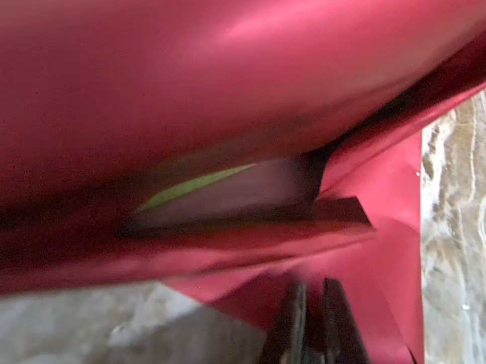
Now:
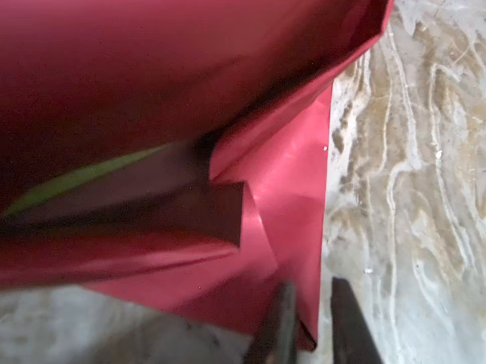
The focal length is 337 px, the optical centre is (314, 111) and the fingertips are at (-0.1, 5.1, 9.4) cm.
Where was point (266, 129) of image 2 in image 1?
[383, 147]
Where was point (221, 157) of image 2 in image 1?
[334, 171]
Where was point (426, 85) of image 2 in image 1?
out of view
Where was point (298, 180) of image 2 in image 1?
[393, 204]
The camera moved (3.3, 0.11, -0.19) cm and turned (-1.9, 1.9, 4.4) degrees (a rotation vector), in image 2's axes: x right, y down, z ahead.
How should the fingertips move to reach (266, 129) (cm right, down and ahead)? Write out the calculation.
In image 1: (383, 147)
Lens distortion: small
Corrected for the turn = (383, 147) rotated by (1.9, -1.9, -4.4) degrees = (373, 131)
Shift in x = 373 − 266 = 107 px
Pixels from centre = 373 − 314 = 59 px
Depth = (focal length × move right − pixels from centre × move ahead) / shift = (337 × 3.3 − 59 × (-0.19)) / 107 = (1112.1 − (-11.21)) / 107 = 1123.31 / 107 = 10.5 cm
Right of the camera = (x − centre x) × depth / focal length = (266 − 314) × 10.5 / 337 = -1.5 cm
Down from the camera = (y − centre y) × depth / focal length = (129 − 111) × 10.5 / 337 = 0.6 cm
Offset = (right, down, depth) − fingertips = (-1.5, 0.6, 10.5) − (-0.1, 5.1, 9.4) = (-1.4, -4.5, 1.1) cm
Between the fingers? no
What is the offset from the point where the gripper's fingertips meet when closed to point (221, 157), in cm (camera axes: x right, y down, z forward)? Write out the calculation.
In image 1: (334, 171)
Lens distortion: small
Corrected for the turn = (334, 171) rotated by (1.9, -1.9, -4.4) degrees = (327, 158)
Shift in x = 327 − 221 = 106 px
Pixels from centre = 327 − 314 = 13 px
Depth = (focal length × move right − pixels from centre × move ahead) / shift = (337 × 3.3 − 13 × (-0.19)) / 106 = (1112.1 − (-2.47)) / 106 = 1114.57 / 106 = 10.5 cm
Right of the camera = (x − centre x) × depth / focal length = (221 − 314) × 10.5 / 337 = -2.9 cm
Down from the camera = (y − centre y) × depth / focal length = (157 − 111) × 10.5 / 337 = 1.4 cm
Offset = (right, down, depth) − fingertips = (-2.9, 1.4, 10.5) − (-0.1, 5.1, 9.4) = (-2.8, -3.7, 1.1) cm
Between the fingers? no
